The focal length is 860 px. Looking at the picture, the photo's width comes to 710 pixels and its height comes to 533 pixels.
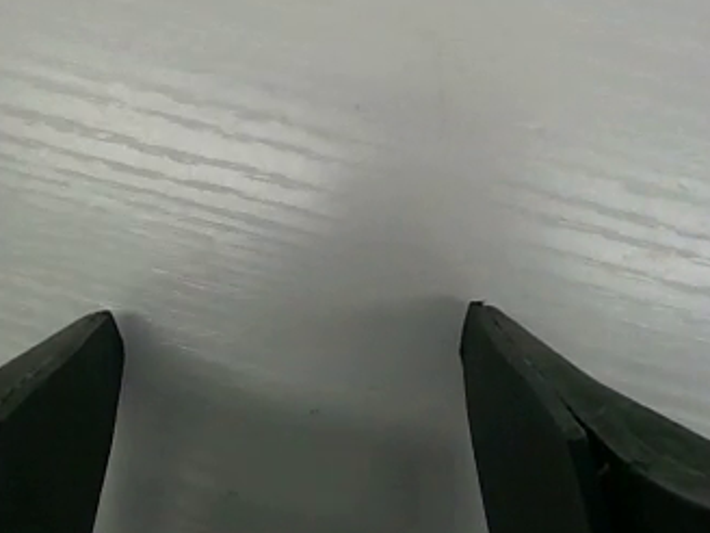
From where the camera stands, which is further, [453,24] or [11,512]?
[453,24]

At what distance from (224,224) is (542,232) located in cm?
5.6

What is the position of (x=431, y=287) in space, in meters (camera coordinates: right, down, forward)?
(0.013, 0.003, 0.150)

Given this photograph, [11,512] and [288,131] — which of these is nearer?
[11,512]

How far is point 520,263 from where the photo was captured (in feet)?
0.494

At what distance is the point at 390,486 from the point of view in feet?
0.496

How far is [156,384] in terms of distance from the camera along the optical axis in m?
0.150

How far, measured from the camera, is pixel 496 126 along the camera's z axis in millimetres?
150

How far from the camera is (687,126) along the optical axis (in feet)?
0.492

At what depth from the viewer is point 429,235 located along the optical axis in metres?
0.150

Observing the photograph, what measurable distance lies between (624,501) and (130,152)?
0.344 feet

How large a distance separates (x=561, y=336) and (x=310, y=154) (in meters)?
0.054

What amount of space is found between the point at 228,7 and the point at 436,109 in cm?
4.1

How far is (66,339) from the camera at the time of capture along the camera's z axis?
0.421ft

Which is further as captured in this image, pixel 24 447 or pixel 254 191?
pixel 254 191

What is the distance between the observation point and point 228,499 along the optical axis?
5.93 inches

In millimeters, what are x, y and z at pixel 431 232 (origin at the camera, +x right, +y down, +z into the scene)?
(13, -6, 150)

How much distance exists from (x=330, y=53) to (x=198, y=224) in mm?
38

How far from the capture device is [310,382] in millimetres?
150

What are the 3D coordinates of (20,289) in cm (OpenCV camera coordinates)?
(-6.0, 0.4, 15.0)

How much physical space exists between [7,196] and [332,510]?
0.080m
